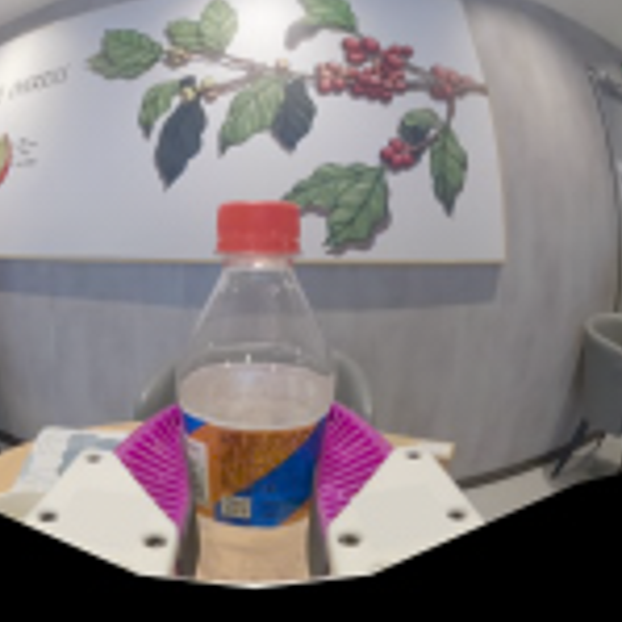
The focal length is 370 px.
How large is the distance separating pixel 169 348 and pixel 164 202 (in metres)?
0.546

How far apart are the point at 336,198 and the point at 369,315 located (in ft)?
1.393

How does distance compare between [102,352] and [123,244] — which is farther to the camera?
[102,352]

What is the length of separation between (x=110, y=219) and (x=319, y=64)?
3.226ft

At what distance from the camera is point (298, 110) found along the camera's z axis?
115.0cm

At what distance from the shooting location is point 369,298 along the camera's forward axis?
128.5 cm

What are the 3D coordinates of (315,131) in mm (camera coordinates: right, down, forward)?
(30, -618, 1165)

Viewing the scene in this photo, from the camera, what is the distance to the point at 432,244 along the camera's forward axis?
1.250m

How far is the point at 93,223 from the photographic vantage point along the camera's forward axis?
1188mm

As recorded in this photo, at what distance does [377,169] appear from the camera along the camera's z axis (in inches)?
47.12

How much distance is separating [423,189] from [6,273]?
1.815 m

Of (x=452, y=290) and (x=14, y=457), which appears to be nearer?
(x=14, y=457)

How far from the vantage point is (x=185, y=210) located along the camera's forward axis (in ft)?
3.918

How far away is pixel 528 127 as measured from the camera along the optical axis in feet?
3.981

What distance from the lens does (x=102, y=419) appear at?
1.353 meters

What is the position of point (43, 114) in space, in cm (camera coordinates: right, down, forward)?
(-114.2, -82.4, 109.1)

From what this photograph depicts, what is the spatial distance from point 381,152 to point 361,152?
7.7 centimetres

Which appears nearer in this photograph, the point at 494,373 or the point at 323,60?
the point at 323,60

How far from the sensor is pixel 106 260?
4.013ft

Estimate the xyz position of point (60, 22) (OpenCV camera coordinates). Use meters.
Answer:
(-1.163, -1.358, 1.005)

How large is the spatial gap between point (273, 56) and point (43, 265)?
1274 millimetres
